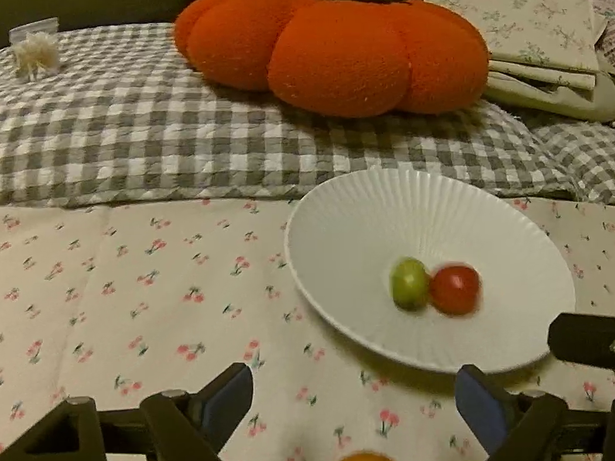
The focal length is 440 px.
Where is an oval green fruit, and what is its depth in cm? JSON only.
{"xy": [410, 278], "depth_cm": 29.4}
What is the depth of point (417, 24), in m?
0.384
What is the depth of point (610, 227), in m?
0.428
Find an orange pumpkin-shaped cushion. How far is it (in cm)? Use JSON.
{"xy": [332, 54], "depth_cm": 34.2}
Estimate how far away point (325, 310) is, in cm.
24.6
